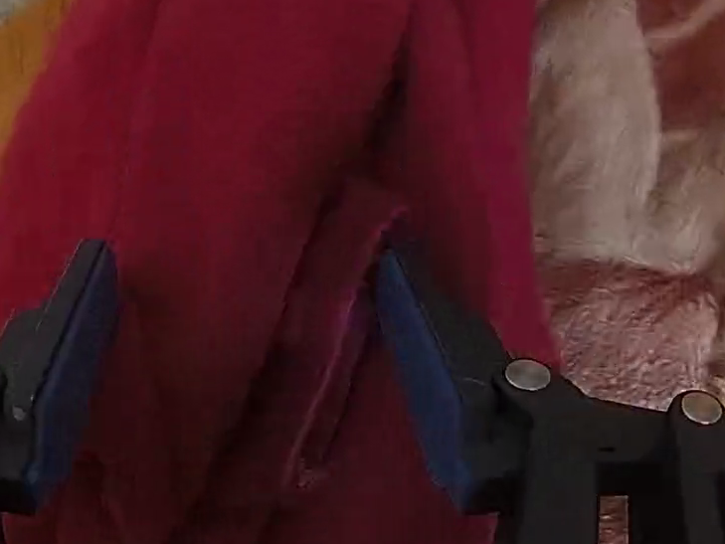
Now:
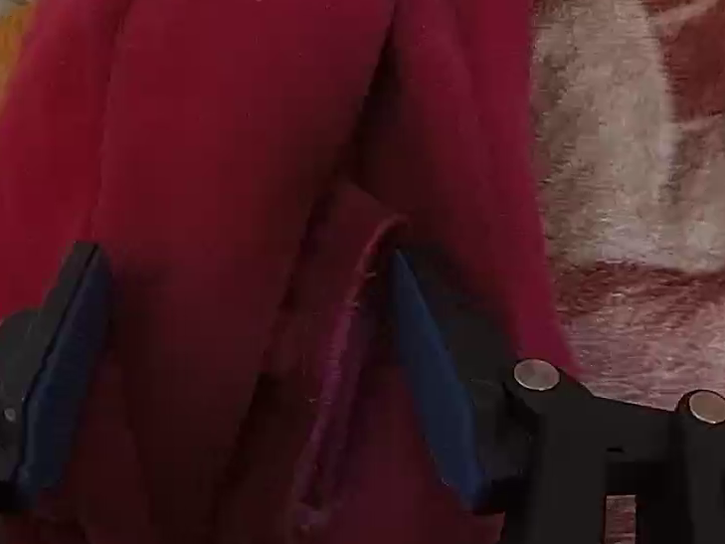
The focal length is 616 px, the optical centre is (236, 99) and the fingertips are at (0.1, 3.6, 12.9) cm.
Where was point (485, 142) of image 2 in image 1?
[482, 144]
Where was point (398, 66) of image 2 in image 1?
[408, 74]
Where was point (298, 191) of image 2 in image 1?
[310, 186]
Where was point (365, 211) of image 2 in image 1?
[373, 203]
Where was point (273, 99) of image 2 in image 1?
[294, 100]
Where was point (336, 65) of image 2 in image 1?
[350, 71]
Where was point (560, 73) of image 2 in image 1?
[557, 82]
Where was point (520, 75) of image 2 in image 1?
[521, 85]
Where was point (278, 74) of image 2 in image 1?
[300, 77]
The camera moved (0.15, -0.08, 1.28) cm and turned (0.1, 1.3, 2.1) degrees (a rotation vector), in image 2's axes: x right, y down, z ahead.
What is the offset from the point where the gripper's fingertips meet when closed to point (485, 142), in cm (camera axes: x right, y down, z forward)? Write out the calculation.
Match in image 1: (482, 144)
Lens distortion: large, but it mostly cancels out here
Without the rotation = (482, 144) rotated by (-0.1, -1.3, -2.1) degrees = (467, 136)
Parallax in x = 467 - 485 = -18 px
Pixels from centre = 467 - 236 = 231 px
Depth = (focal length × move right - pixels from centre × move ahead) / parallax = (616 × 0.15 - 231 × 1.28) / (-18) = (92.4 - 295.68) / (-18) = -203.28 / (-18) = 11.3 cm
Right of the camera ≈ 4.9 cm
Down from the camera ≈ 0.8 cm
Offset = (right, down, depth) - fingertips = (4.9, 0.8, 11.3) - (0.1, 3.6, 12.9) = (4.8, -2.8, -1.6) cm
Would closing now pinch that exact spot? no
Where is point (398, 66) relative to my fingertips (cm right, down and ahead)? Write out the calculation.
Match in image 1: (408, 74)
Lens distortion: small
Without the rotation = (408, 74) rotated by (-0.1, -1.3, -2.1) degrees = (392, 69)
Parallax in x = 392 - 398 = -6 px, too small to triangulate
Depth ≈ 12.2 cm
Right of the camera = (x - centre x) × depth / focal length = (398 - 236) × 12.2 / 616 = 3.2 cm
Down from the camera = (y - centre y) × depth / focal length = (66 - 99) × 12.2 / 616 = -0.7 cm
Offset = (right, down, depth) - fingertips = (3.2, -0.7, 12.2) - (0.1, 3.6, 12.9) = (3.1, -4.3, -0.7) cm
Would closing now pinch that exact spot? no
